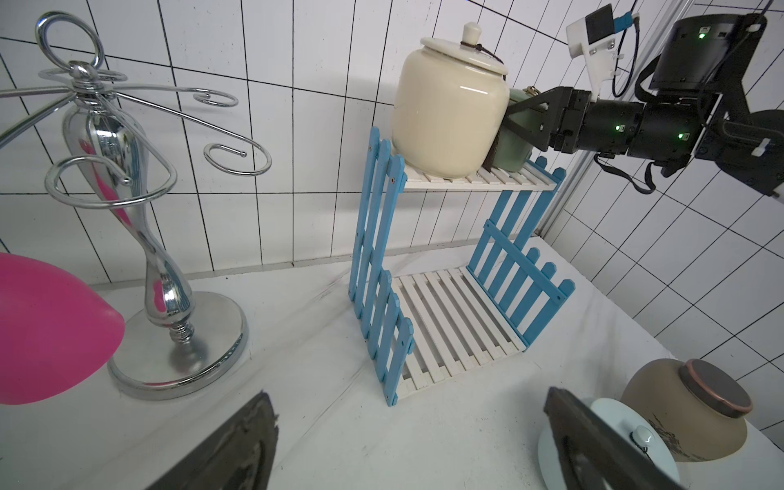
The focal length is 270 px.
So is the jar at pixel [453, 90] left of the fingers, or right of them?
right
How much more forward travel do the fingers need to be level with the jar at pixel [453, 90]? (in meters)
0.237
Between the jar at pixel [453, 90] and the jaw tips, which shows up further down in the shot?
the jaw tips
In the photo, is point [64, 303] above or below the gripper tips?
above
